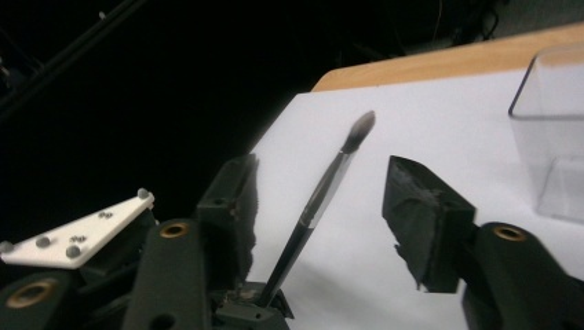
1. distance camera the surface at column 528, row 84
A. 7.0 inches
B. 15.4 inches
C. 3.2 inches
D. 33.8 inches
A
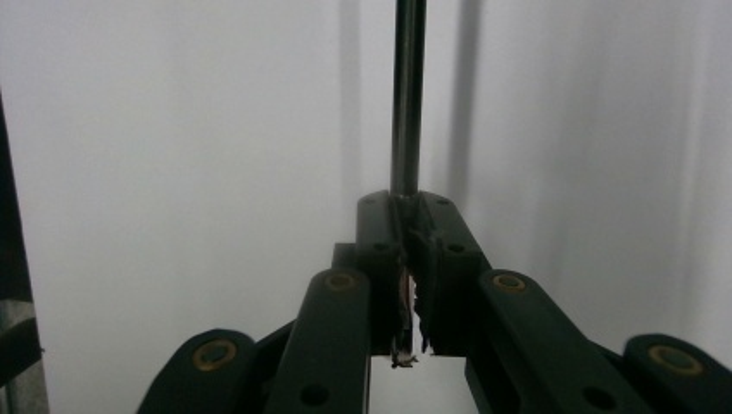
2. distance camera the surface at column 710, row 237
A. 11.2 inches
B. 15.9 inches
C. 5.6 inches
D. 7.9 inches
C
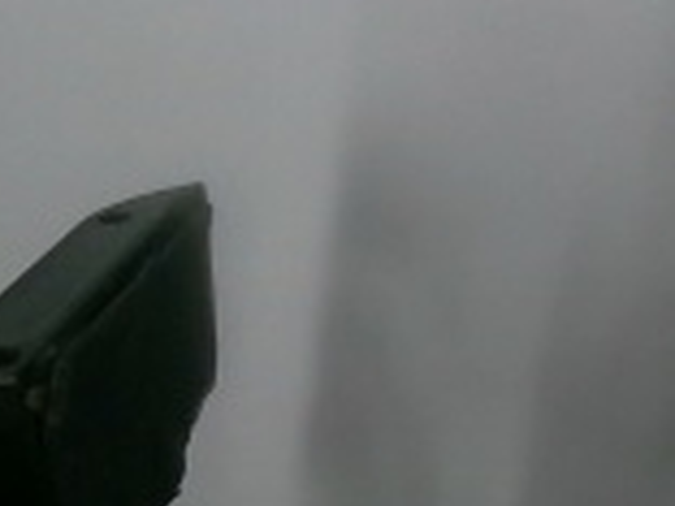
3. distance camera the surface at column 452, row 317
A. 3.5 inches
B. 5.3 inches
B
